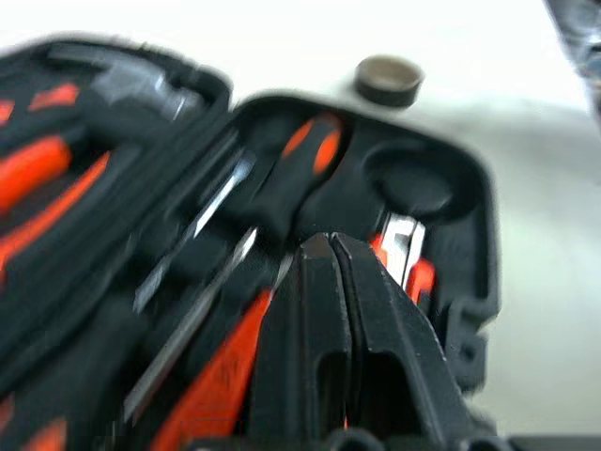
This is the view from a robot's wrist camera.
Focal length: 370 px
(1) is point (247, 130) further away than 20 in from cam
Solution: no
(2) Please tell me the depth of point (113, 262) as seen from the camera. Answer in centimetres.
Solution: around 12.8 cm
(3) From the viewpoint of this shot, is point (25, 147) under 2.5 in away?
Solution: no
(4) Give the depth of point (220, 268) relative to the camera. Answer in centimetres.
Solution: around 13.6 cm
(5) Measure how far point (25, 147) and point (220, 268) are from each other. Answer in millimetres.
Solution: around 103 mm
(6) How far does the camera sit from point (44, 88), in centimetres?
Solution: around 19.4 cm
